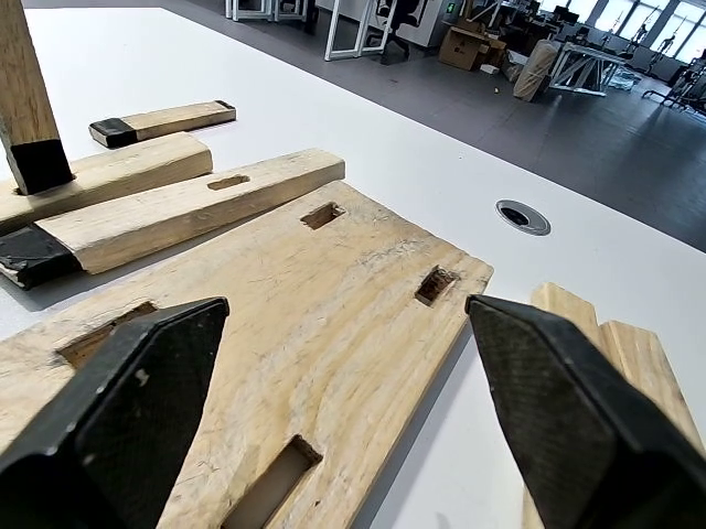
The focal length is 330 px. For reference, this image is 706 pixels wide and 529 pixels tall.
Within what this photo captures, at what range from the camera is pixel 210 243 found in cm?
17.9

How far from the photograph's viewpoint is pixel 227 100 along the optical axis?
37.4 cm

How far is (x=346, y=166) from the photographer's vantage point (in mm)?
331

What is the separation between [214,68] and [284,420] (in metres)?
0.47

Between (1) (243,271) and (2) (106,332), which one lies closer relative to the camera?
(2) (106,332)

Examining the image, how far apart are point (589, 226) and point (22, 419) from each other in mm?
457

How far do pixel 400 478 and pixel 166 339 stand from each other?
0.397 feet

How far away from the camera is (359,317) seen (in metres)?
0.17

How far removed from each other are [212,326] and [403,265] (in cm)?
13.4

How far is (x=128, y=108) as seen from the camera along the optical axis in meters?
0.31

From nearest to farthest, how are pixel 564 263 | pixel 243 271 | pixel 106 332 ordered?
pixel 106 332, pixel 243 271, pixel 564 263

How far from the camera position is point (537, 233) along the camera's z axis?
12.84 inches

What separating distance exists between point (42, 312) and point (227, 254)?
0.09 meters

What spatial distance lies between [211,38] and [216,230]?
466 millimetres

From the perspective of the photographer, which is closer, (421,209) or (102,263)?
(102,263)

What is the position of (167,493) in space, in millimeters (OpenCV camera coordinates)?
(-37, 43, 69)

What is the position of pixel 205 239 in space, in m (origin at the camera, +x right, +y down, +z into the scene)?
(-0.092, -0.029, 0.214)

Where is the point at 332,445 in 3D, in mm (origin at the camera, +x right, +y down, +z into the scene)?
(-6, 58, 121)

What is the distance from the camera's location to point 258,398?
0.13 m

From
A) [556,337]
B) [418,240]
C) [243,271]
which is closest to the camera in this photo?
[556,337]

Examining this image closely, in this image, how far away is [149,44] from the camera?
1.440ft

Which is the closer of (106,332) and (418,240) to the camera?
(106,332)

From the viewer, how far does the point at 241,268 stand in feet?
0.56
